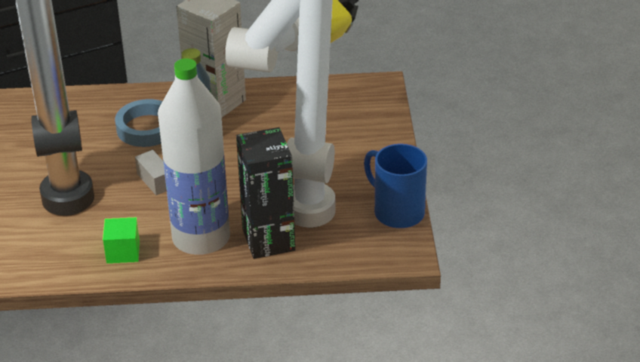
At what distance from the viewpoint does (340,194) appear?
209.7cm

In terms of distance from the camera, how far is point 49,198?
2049 millimetres

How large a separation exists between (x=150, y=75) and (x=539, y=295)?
137.5cm

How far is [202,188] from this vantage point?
6.285 ft

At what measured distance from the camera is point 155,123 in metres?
2.25

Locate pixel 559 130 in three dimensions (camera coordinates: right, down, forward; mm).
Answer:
(654, -139, 3650)

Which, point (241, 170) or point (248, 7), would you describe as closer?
point (241, 170)

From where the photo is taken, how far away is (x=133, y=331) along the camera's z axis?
3.08m

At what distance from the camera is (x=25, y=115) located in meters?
2.27

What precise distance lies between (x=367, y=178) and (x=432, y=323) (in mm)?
1074

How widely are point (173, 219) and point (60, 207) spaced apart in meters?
0.20

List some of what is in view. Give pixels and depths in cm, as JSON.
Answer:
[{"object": "block", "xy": [121, 240], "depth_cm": 195.4}, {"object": "mug", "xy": [398, 184], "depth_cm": 198.0}]

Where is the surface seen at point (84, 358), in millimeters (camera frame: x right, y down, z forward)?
(-529, 400, 3011)

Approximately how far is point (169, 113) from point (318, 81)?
224 mm

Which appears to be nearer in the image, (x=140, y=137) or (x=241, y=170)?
(x=241, y=170)

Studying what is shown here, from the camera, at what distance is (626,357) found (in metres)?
2.99

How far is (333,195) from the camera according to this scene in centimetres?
204.4

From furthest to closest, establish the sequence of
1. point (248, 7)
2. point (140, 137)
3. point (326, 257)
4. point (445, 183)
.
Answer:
point (248, 7) > point (445, 183) > point (140, 137) > point (326, 257)
